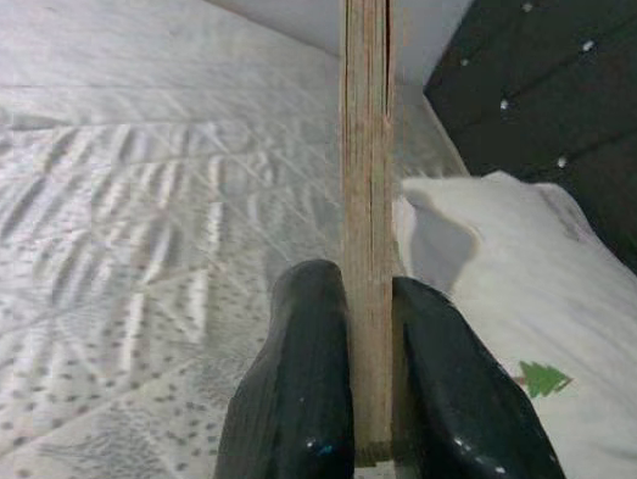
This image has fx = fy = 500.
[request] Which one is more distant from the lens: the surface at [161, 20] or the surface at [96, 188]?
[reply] surface at [161, 20]
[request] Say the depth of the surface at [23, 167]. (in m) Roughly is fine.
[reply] 0.60
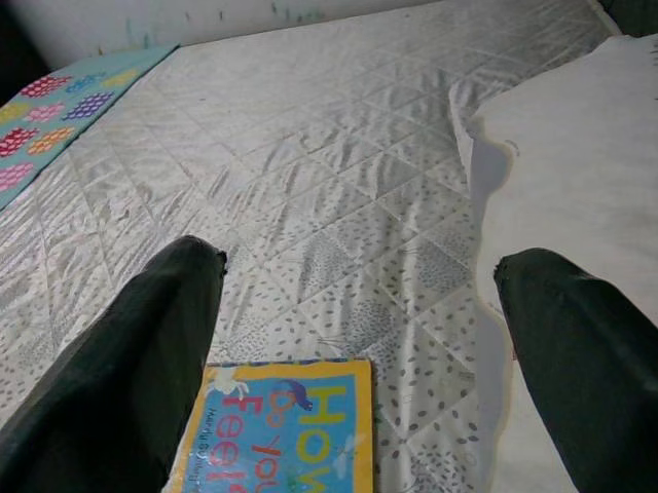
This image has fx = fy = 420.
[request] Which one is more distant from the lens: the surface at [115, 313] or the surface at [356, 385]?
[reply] surface at [356, 385]
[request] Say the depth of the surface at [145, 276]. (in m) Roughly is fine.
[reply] 0.08
